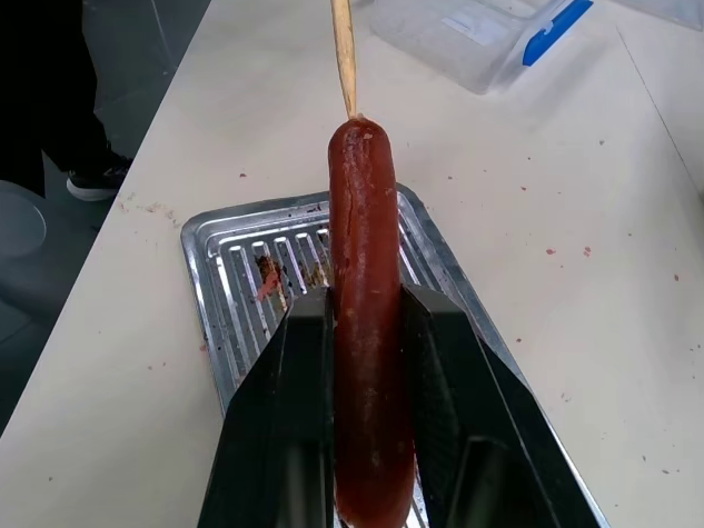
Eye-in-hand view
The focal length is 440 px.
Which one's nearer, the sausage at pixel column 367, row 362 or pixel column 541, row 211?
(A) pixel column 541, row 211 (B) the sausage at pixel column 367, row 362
B
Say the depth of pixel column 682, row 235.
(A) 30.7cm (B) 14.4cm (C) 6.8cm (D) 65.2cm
A
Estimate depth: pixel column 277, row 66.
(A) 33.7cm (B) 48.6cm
A
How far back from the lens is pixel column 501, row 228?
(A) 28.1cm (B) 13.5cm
A
